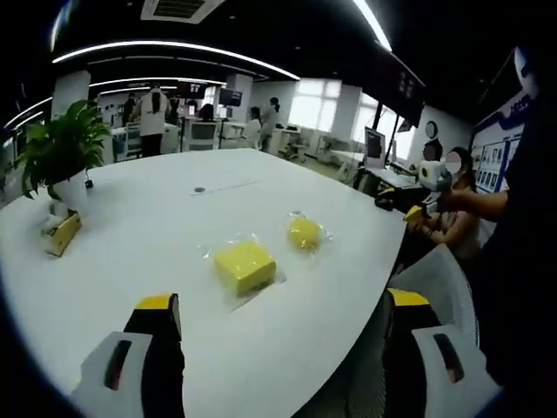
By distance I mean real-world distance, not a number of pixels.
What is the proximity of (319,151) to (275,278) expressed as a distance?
16.395 ft

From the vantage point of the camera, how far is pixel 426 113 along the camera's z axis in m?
2.942

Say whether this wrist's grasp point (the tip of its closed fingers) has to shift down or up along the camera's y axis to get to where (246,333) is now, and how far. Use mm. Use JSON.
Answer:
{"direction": "down", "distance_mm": 124}

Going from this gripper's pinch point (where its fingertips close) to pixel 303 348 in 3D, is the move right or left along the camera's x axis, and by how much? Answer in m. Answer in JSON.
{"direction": "right", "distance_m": 0.033}

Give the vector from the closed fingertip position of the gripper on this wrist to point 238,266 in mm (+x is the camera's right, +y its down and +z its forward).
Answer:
(-66, 42, 154)

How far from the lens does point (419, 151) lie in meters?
3.338

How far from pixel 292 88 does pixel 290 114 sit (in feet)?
3.086

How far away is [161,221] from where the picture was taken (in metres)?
0.386

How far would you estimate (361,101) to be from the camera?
4.020 m

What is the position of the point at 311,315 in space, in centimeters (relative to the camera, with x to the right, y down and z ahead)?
(4.7, 17.2, 25.9)

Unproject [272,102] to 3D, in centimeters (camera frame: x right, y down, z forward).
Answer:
(-18.3, -217.8, 331.2)

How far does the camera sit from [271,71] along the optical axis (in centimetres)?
484.1

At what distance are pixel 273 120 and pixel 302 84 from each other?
2604 mm

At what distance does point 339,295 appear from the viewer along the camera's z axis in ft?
0.995

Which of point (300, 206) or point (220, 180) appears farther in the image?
point (220, 180)

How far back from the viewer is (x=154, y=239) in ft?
1.068

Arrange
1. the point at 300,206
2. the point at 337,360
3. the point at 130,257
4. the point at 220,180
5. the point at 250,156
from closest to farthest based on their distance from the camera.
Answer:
the point at 337,360 → the point at 130,257 → the point at 300,206 → the point at 220,180 → the point at 250,156

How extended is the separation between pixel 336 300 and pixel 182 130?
323.5 centimetres

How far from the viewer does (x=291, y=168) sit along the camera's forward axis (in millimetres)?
1015

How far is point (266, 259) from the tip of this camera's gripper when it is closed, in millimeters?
184

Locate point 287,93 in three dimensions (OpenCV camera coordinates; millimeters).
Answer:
(191, -3783, 5192)

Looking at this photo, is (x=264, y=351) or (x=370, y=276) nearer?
(x=264, y=351)

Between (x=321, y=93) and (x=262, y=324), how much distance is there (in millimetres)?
5769

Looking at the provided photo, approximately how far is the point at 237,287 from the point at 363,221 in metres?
0.491

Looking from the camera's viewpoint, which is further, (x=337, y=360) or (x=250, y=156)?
(x=250, y=156)

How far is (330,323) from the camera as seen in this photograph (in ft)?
0.812

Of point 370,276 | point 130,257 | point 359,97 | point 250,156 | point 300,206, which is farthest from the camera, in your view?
point 359,97
